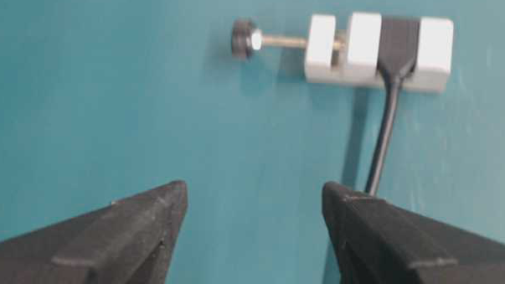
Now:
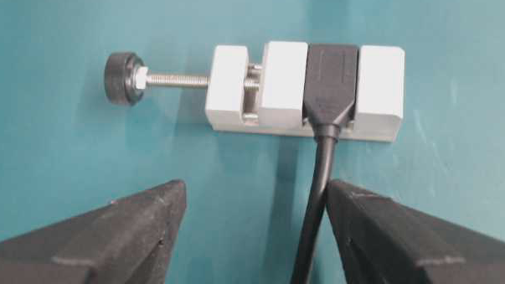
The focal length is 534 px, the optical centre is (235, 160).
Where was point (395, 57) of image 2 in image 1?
[447, 27]
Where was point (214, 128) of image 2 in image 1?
[307, 80]
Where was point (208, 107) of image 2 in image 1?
[304, 64]
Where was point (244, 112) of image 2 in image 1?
[331, 67]
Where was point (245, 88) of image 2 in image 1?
[333, 48]
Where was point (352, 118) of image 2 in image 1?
[412, 71]
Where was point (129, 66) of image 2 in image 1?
[249, 28]
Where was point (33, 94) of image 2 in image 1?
[169, 50]
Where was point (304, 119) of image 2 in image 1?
[377, 71]
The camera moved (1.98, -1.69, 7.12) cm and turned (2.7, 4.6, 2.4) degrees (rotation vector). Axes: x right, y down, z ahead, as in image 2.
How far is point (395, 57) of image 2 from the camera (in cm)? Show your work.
In image 1: (447, 27)
Lens distortion: small
Corrected for the turn = (447, 27) rotated by (-2.7, -4.6, -2.4) degrees = (392, 49)
Shift in y = 49 - 57 = -8 px, too small to triangulate
Estimated depth ≈ 16.5 cm
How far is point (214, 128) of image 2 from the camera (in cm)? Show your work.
In image 1: (307, 80)
Lens distortion: small
Corrected for the turn = (307, 80) rotated by (-2.7, -4.6, -2.4) degrees = (261, 104)
Shift in x = 261 - 214 = 47 px
Pixels from centre = 261 - 235 = 26 px
Depth = (focal length · move right - pixels from centre · move ahead) / shift = (534 · 1.98 - 26 · 7.12) / 47 = (1057.32 - 185.12) / 47 = 872.2 / 47 = 18.6 cm
